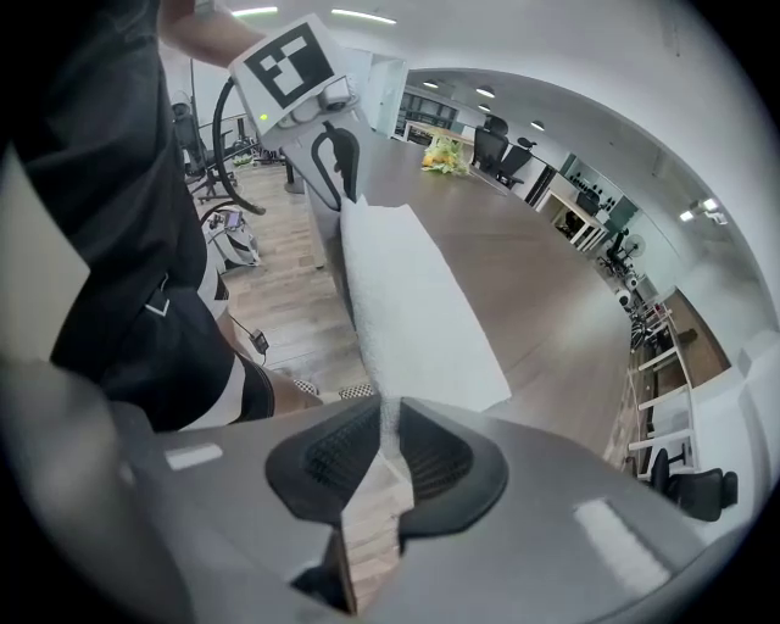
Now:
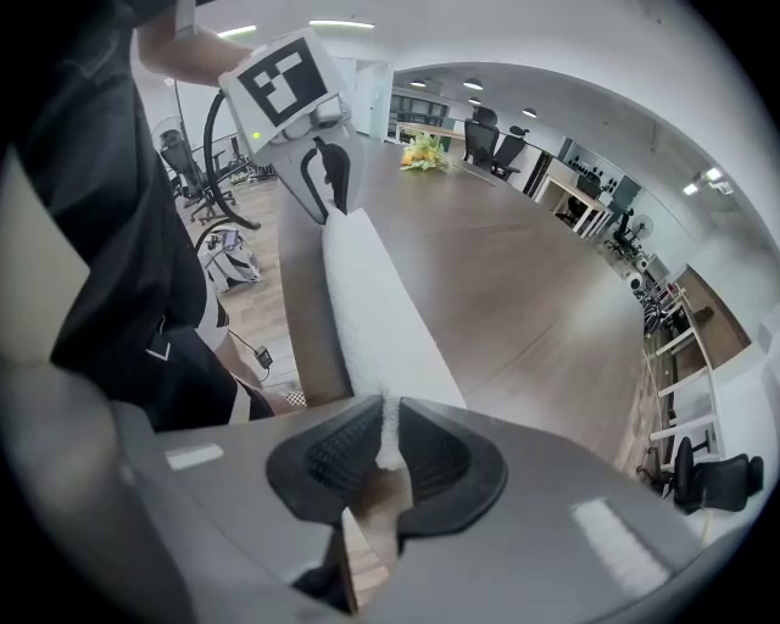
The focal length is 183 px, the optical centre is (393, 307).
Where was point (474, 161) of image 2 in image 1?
[481, 167]
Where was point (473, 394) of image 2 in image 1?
[508, 372]
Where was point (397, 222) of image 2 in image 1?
[430, 220]
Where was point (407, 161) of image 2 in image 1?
[428, 162]
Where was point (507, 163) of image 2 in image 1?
[511, 173]
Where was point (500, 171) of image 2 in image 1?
[503, 179]
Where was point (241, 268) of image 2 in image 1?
[241, 251]
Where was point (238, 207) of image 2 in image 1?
[239, 189]
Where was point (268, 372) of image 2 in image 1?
[264, 357]
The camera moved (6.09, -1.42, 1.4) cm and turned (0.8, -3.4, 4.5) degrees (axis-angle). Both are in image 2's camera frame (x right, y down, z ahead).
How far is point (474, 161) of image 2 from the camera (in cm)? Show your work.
Same point in image 1: (481, 167)
Lens distortion: too large to triangulate
Depth by eye ≈ 155.7 cm
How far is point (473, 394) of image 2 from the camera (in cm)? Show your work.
Same point in image 1: (508, 372)
Lens distortion: too large to triangulate
Depth by eye ≈ 13.5 cm
